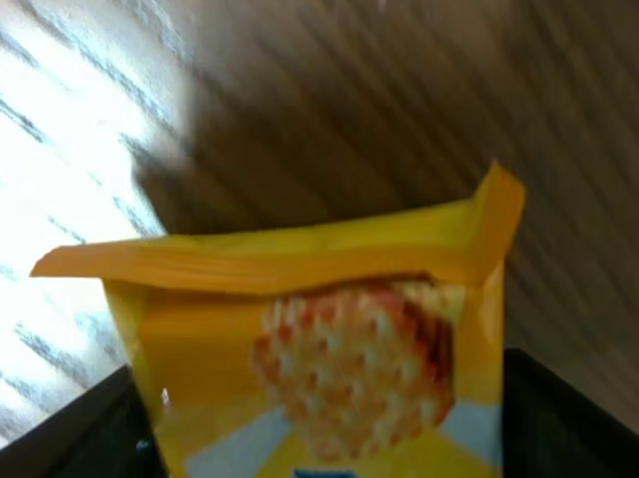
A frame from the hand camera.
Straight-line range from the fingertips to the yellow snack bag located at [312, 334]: 32 millimeters.
